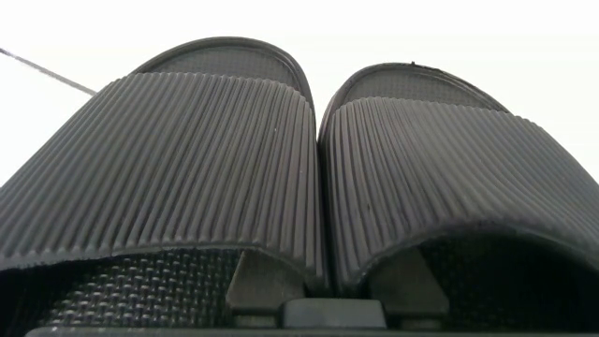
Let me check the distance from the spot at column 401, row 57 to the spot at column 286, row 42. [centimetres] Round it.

Roughly 12 centimeters

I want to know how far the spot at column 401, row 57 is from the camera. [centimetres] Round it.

Roughly 30 centimeters

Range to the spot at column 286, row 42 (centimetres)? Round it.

Roughly 32 centimeters

